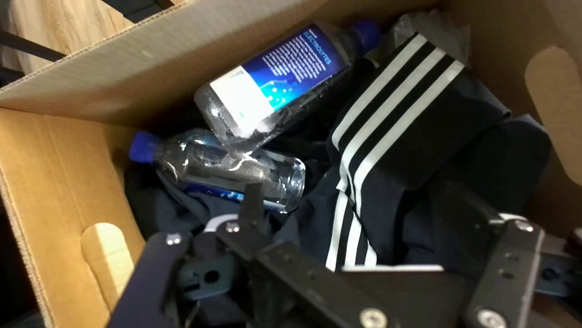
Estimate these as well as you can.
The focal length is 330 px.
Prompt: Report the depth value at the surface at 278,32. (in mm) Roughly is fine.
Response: Around 293 mm

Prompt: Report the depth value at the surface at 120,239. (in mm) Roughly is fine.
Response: Around 270 mm

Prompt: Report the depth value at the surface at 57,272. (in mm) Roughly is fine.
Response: Around 233 mm

